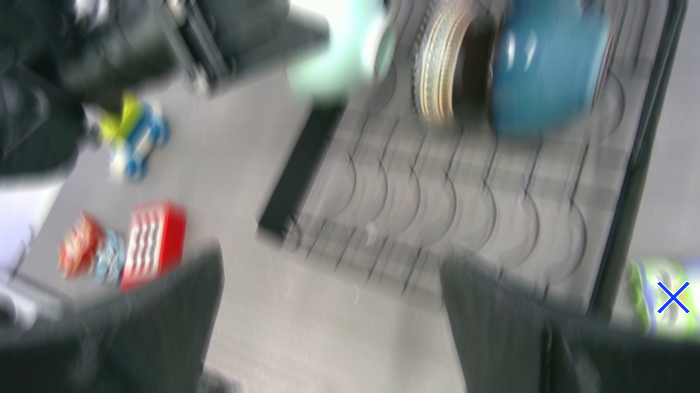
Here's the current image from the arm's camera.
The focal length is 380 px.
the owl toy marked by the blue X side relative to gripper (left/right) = right
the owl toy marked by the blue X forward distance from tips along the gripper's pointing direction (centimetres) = 4.2
